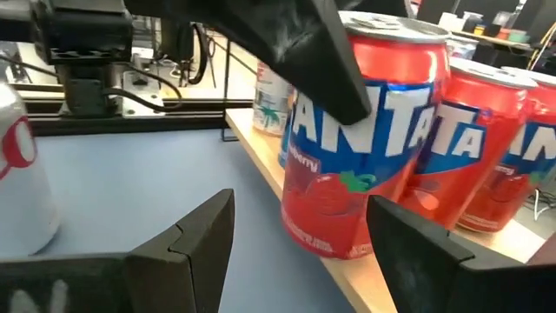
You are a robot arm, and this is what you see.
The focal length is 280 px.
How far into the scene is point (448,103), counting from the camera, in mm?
151 mm
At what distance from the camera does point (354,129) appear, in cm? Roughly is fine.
11 cm
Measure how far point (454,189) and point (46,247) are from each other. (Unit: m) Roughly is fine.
0.28 m
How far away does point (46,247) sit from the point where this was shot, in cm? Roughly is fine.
20 cm
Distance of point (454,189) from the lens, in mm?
171 mm
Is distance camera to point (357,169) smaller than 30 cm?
Yes
